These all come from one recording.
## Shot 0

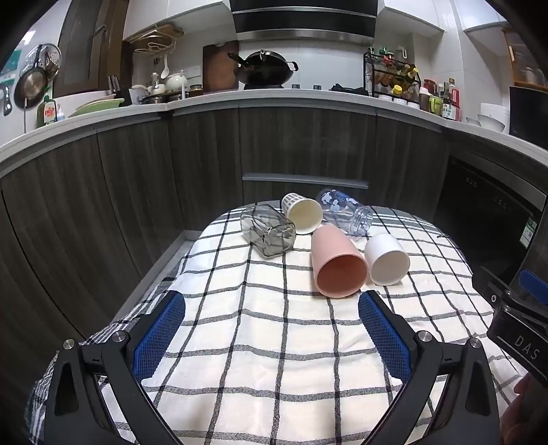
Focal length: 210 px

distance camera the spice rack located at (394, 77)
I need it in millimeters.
about 844 millimeters
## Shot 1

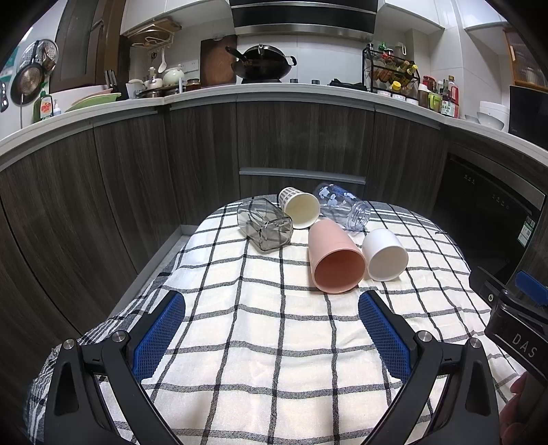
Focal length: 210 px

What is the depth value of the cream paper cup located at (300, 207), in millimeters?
about 393 millimeters
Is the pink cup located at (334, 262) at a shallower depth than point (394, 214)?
yep
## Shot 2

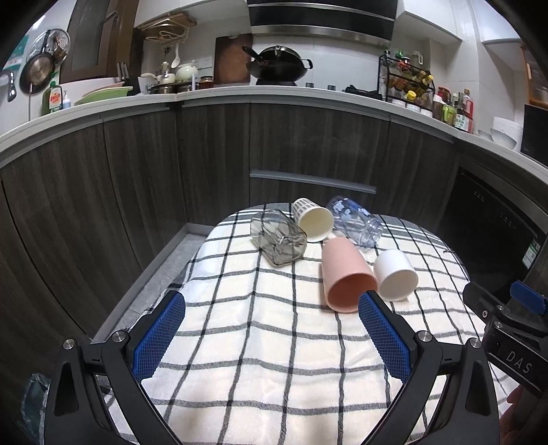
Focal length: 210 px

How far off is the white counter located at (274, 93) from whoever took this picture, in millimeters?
about 700 millimeters
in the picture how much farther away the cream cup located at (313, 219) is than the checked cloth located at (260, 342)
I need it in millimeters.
about 160 millimeters
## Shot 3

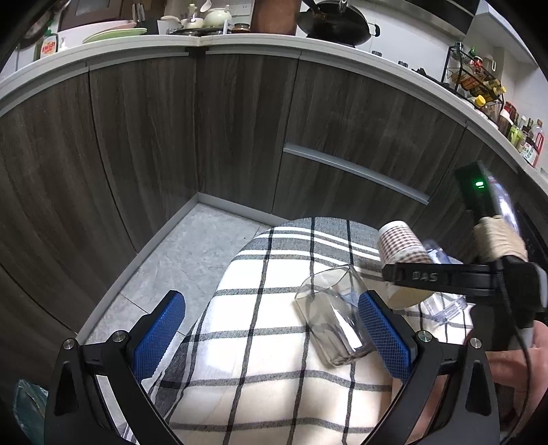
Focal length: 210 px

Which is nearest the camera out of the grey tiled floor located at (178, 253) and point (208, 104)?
point (208, 104)
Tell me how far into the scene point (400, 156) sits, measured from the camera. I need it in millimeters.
about 573 millimeters
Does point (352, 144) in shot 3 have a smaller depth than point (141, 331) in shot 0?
nope
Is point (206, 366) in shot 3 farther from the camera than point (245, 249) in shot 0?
nope
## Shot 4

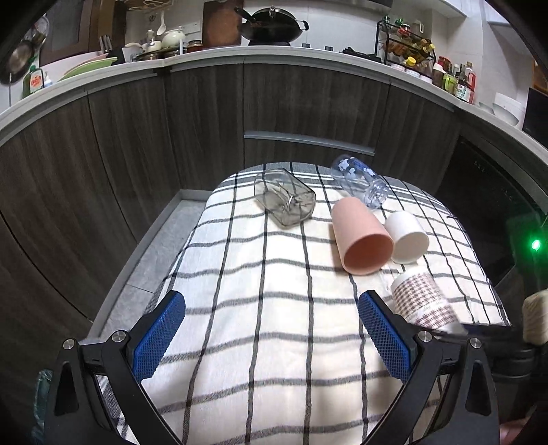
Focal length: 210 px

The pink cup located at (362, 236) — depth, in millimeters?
about 226 millimeters
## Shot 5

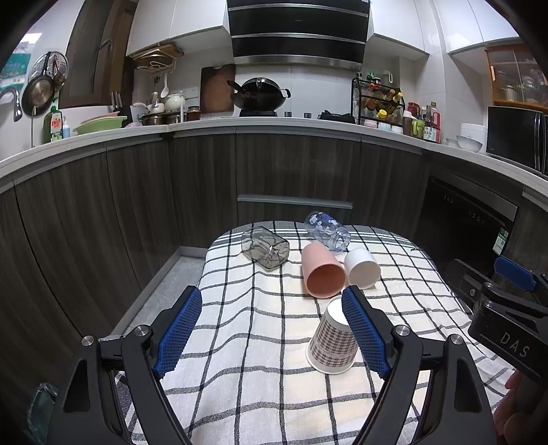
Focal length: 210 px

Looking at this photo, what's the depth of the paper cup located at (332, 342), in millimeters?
about 207 millimeters
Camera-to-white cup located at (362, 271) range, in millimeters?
about 360 millimeters
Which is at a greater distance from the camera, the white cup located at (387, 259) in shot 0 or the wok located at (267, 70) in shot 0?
the wok
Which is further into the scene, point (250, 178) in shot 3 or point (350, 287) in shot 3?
point (250, 178) in shot 3
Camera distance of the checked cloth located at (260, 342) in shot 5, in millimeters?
about 269 millimeters
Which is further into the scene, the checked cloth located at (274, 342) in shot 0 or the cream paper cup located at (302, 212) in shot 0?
the cream paper cup
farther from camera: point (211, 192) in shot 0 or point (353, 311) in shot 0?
point (211, 192) in shot 0
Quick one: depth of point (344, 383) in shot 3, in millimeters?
about 167 millimeters
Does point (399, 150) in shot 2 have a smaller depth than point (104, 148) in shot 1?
nope
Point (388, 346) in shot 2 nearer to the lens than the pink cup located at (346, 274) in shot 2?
yep
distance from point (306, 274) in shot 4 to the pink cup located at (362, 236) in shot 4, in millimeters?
about 87 millimeters
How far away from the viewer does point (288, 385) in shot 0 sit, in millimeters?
about 170 millimeters
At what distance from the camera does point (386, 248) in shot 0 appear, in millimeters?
about 269 millimeters
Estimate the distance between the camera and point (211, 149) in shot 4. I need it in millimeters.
about 909 millimeters
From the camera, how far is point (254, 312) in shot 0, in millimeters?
about 254 millimeters
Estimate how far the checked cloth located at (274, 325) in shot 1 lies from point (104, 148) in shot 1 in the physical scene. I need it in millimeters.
about 766 millimeters
